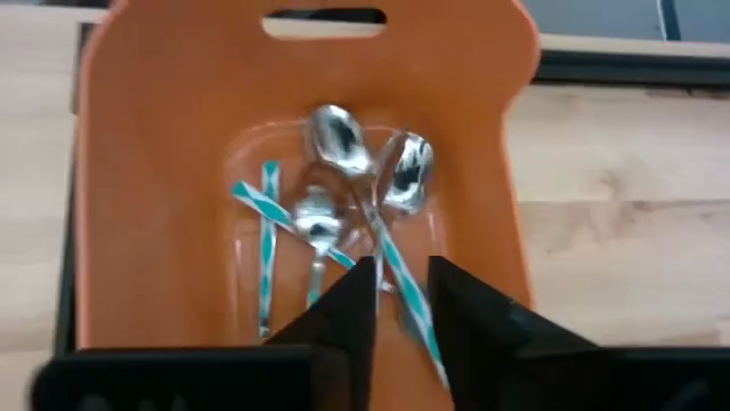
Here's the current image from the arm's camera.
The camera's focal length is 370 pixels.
Question: How far must the jaws travel forward to reach the level of the spoon near (x=317, y=218)?
Answer: The spoon near (x=317, y=218): 0.12 metres.

Question: Report the distance the light-blue striped handle near (x=244, y=192) lies ahead of the fingertips along the gripper's heading.
Answer: Still 0.13 metres.

Question: The gripper needs to line up with the spoon near (x=317, y=218); what side-to-side move does that take?
Answer: It comes to 0.04 metres to the left.

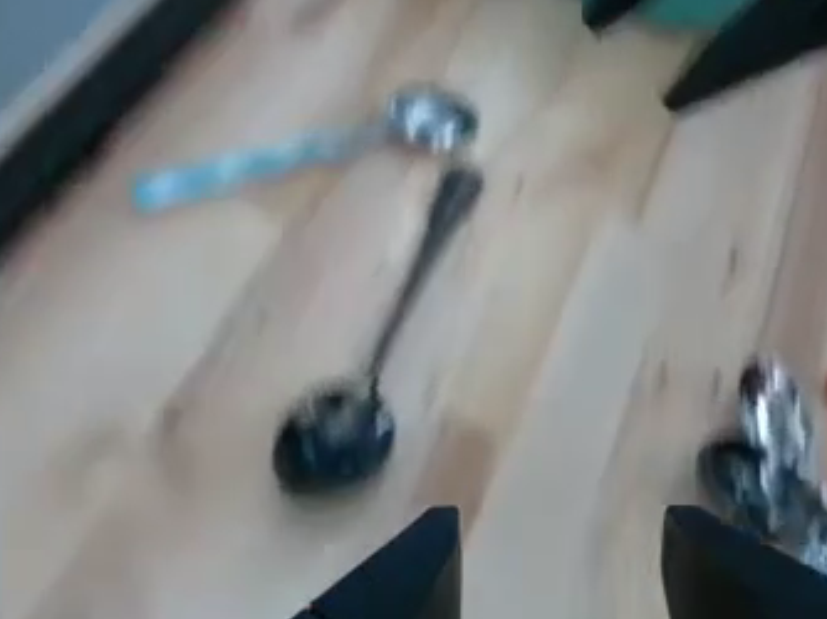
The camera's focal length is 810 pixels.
Question: How far must the jaws travel forward to reach the level of the shiny spoon near (x=337, y=434)?
Answer: The shiny spoon near (x=337, y=434): 0.19 metres.

Question: Report the distance the silver spoon near (x=424, y=122) lies ahead of the fingertips along the gripper's heading.
Answer: Still 0.35 metres.

Question: The gripper needs to line up with the shiny spoon near (x=337, y=434); what side-to-side move does that take?
Answer: It comes to 0.07 metres to the left.

